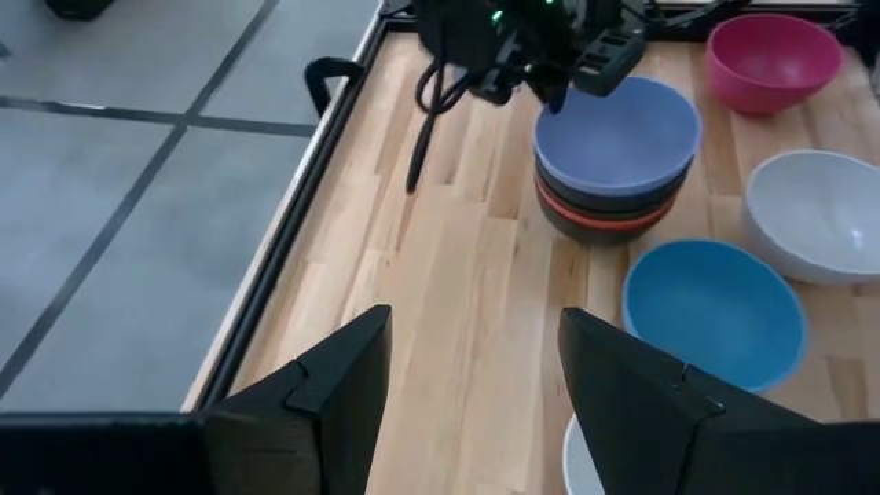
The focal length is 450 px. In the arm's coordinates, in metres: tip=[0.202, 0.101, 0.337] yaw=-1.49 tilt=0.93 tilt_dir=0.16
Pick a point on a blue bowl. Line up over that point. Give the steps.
Blue bowl: at (712, 308)
Spot straight below the gripper: (501, 484)
Offset right in the image ~ 0.226 m
Offset up in the image ~ 0.155 m
Image right, in the arm's axes = (cos(yaw), sin(yaw)) = (cos(-1.49), sin(-1.49)) = (0.081, -0.997)
Image up, in the arm's axes = (-sin(yaw), cos(yaw)) = (0.997, 0.081)
Move = offset right * image right + offset up * image up = 0.226 * (0.081, -0.997) + 0.155 * (0.997, 0.081) = (0.173, -0.213) m
Goal = tip + move = (0.202, 0.101) + (0.173, -0.213) = (0.375, -0.112) m
Length of the move = sqrt(0.173**2 + (-0.213)**2) = 0.274 m
Lined up to begin with (within 0.02 m)? 0.274 >= 0.02, so no
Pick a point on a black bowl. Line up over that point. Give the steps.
Black bowl: at (594, 204)
Spot straight below the gripper: (501, 484)
Offset right in the image ~ 0.102 m
Offset up in the image ~ 0.216 m
Image right, in the arm's axes = (cos(yaw), sin(yaw)) = (cos(-1.49), sin(-1.49)) = (0.081, -0.997)
Image up, in the arm's axes = (-sin(yaw), cos(yaw)) = (0.997, 0.081)
Move = offset right * image right + offset up * image up = 0.102 * (0.081, -0.997) + 0.216 * (0.997, 0.081) = (0.224, -0.084) m
Goal = tip + move = (0.202, 0.101) + (0.224, -0.084) = (0.426, 0.017) m
Length of the move = sqrt(0.224**2 + (-0.084)**2) = 0.239 m
Lined up to begin with (within 0.02 m)? 0.239 >= 0.02, so no
